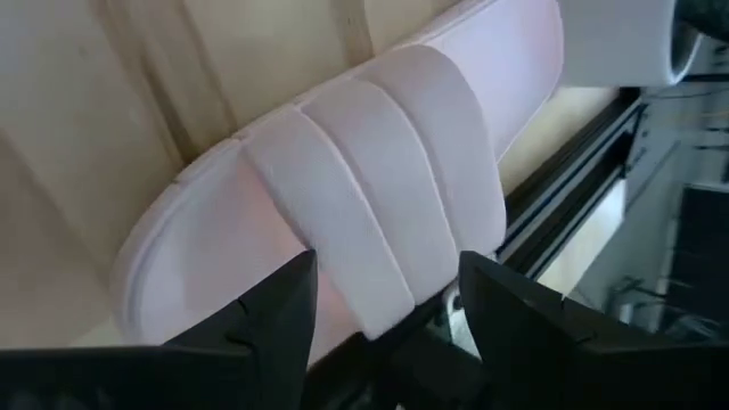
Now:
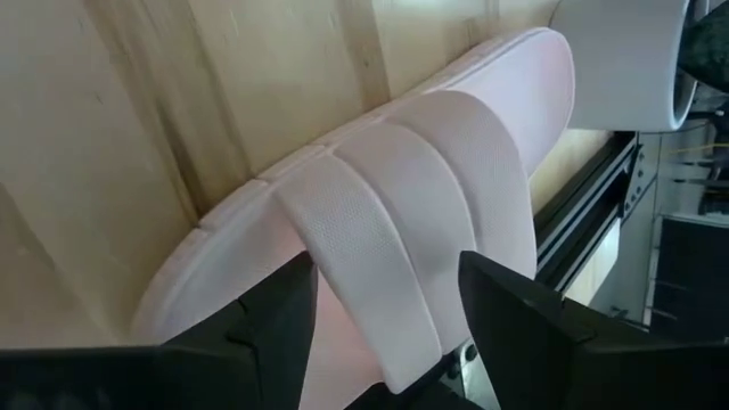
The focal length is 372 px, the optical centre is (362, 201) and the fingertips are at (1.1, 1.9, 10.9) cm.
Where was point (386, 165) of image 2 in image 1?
[353, 123]
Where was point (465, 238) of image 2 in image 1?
[430, 199]
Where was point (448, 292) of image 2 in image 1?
[417, 249]
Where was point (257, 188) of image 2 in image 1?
[230, 145]
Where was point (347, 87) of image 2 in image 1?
[329, 43]
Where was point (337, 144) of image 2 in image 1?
[305, 102]
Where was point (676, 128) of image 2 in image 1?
[675, 83]
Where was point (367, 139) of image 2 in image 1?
[336, 97]
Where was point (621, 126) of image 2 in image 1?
[618, 82]
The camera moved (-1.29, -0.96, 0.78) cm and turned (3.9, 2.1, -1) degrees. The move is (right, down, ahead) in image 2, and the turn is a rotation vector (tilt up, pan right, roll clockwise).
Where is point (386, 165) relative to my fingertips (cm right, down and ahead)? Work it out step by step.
In image 1: (353, 123)
Lens distortion: small
Without the rotation = (353, 123) rotated by (-3.9, -2.1, 1) degrees = (341, 149)
Disparity in x = 341 - 386 = -45 px
Pixels from centre = 341 - 362 = -21 px
Depth = (focal length * move right - pixels from centre * move ahead) / disparity = (372 * (-1.29) - (-21) * 0.78) / (-45) = (-479.88 - (-16.38)) / (-45) = -463.5 / (-45) = 10.3 cm
Right of the camera = (x - centre x) * depth / focal length = (386 - 362) * 10.3 / 372 = 0.7 cm
Down from the camera = (y - centre y) * depth / focal length = (165 - 201) * 10.3 / 372 = -1.0 cm
Offset = (right, down, depth) - fingertips = (0.7, -1.0, 10.3) - (1.1, 1.9, 10.9) = (-0.4, -2.9, -0.6) cm
Would closing now pinch that exact spot? no
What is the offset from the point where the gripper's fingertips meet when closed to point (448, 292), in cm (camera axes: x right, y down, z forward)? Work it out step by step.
In image 1: (417, 249)
Lens distortion: small
Without the rotation = (417, 249) rotated by (-3.9, -2.1, 1) degrees = (403, 276)
Disparity in x = 403 - 448 = -45 px
Pixels from centre = 403 - 362 = 41 px
Depth = (focal length * move right - pixels from centre * move ahead) / disparity = (372 * (-1.29) - 41 * 0.78) / (-45) = (-479.88 - 31.98) / (-45) = -511.86 / (-45) = 11.4 cm
Right of the camera = (x - centre x) * depth / focal length = (448 - 362) * 11.4 / 372 = 2.6 cm
Down from the camera = (y - centre y) * depth / focal length = (292 - 201) * 11.4 / 372 = 2.8 cm
Offset = (right, down, depth) - fingertips = (2.6, 2.8, 11.4) - (1.1, 1.9, 10.9) = (1.5, 0.9, 0.5) cm
Would closing now pinch that exact spot? maybe
